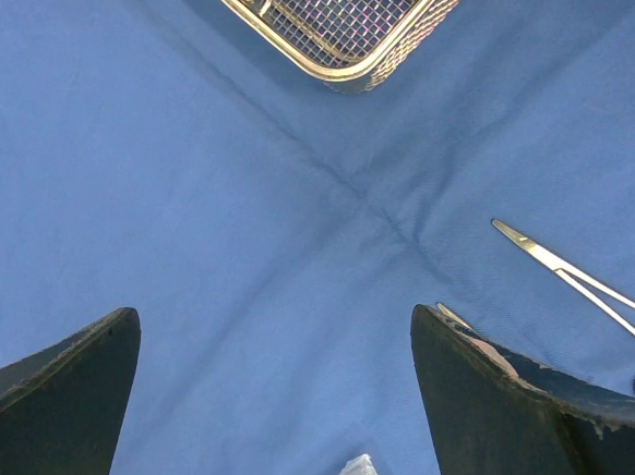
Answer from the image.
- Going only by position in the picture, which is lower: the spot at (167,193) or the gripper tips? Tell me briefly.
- The gripper tips are lower in the picture.
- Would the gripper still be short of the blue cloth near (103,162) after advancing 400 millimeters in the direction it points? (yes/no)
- No
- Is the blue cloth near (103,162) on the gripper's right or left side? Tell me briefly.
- Left, that's it.
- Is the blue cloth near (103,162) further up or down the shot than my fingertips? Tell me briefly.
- The blue cloth near (103,162) is further up in the shot.
